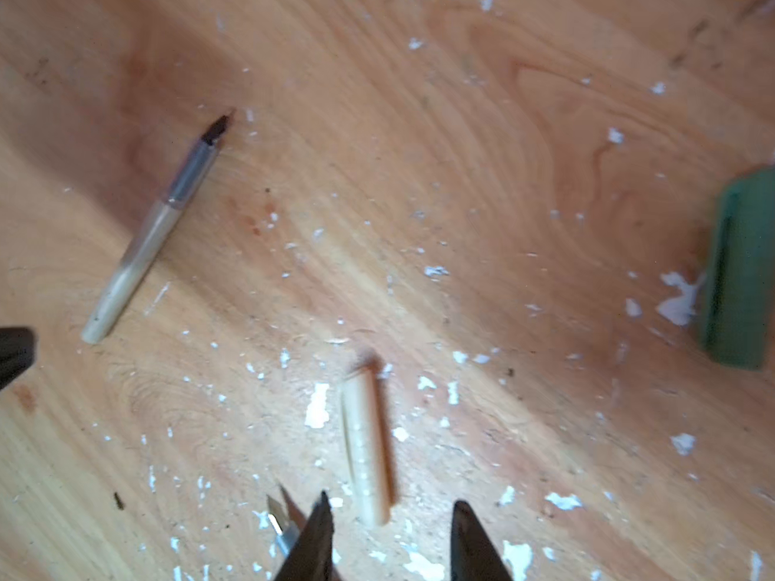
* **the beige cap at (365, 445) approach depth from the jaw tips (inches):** 2.1
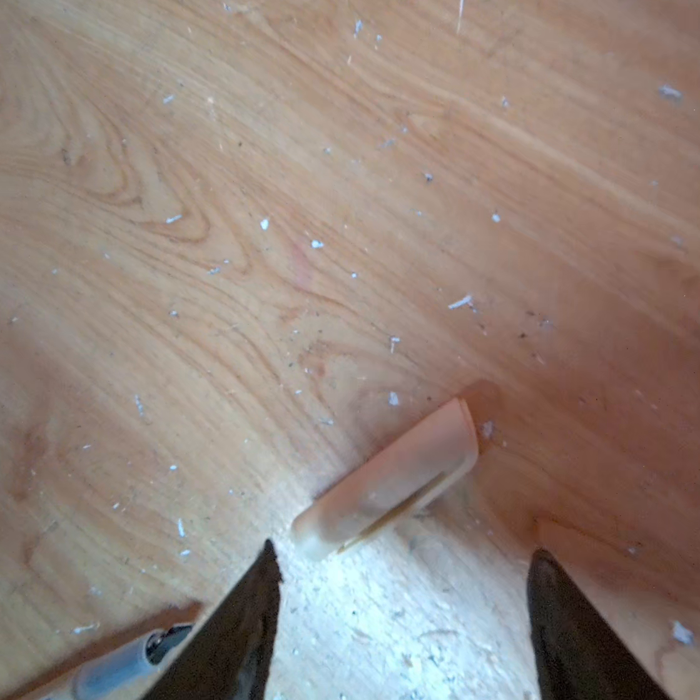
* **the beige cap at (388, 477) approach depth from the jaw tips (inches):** 0.9
